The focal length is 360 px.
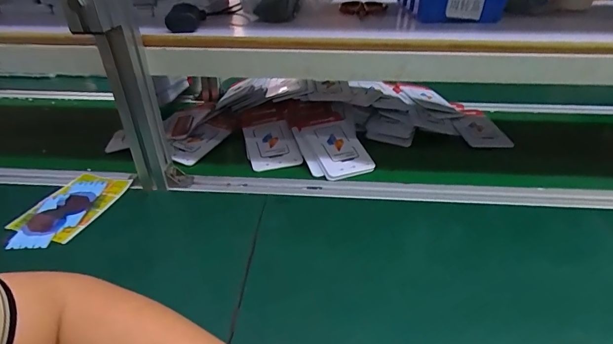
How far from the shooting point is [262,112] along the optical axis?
721 millimetres

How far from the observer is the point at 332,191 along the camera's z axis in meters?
0.567

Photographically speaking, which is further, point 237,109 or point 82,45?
point 237,109

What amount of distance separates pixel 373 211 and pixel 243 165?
0.772 ft

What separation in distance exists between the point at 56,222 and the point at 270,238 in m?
0.297

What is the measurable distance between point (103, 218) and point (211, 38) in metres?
0.300

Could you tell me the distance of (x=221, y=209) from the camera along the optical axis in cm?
55.3

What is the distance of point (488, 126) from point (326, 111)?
0.326 metres

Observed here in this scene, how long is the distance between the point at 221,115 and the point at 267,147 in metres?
0.175

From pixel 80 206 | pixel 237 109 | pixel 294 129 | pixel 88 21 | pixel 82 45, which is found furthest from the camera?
pixel 237 109

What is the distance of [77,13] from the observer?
0.396m

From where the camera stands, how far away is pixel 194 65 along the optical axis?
1.621ft

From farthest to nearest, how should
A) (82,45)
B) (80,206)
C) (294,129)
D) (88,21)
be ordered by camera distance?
(294,129) → (80,206) → (82,45) → (88,21)

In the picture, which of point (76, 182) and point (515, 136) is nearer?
point (76, 182)

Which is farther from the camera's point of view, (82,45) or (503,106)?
(503,106)

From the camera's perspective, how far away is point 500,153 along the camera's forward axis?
0.673m

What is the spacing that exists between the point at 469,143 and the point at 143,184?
57.9 centimetres

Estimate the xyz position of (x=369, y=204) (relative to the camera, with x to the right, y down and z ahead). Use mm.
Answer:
(95, 50, 549)

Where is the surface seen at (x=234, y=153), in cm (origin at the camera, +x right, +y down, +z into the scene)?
(-13.1, -3.4, 65.8)

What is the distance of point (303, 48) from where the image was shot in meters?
0.464

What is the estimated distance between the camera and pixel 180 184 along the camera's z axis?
0.570 meters

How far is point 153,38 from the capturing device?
467mm

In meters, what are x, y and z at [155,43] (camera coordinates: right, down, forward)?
(-0.196, -0.167, 0.470)
